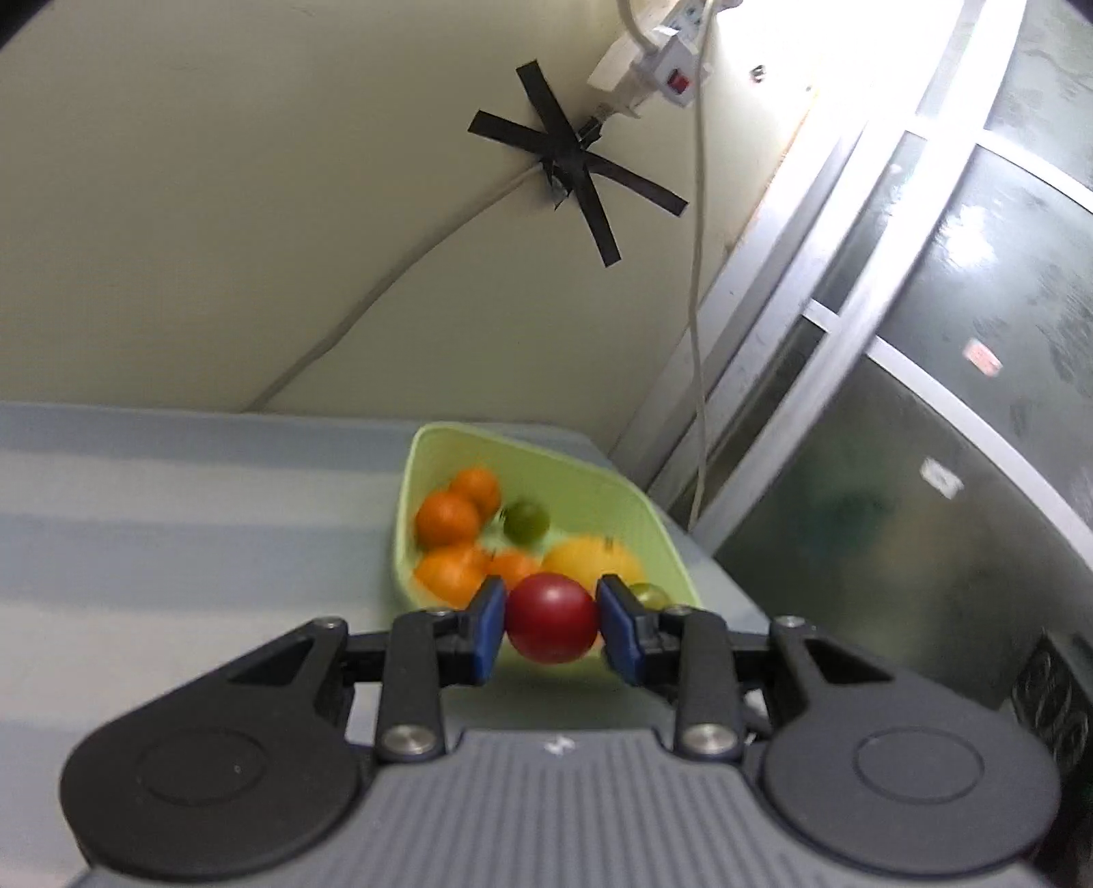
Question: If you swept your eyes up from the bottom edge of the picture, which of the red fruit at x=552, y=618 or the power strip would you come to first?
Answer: the red fruit

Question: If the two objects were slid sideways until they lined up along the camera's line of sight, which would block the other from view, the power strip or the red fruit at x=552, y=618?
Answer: the red fruit

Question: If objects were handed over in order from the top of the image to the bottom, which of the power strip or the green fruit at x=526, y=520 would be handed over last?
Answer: the green fruit

